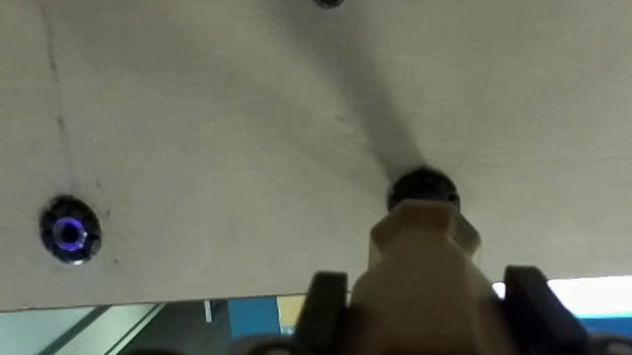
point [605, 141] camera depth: 28 cm
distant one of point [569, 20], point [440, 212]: Point [569, 20]
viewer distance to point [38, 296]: 32 cm
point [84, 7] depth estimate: 29 cm
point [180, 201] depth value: 30 cm
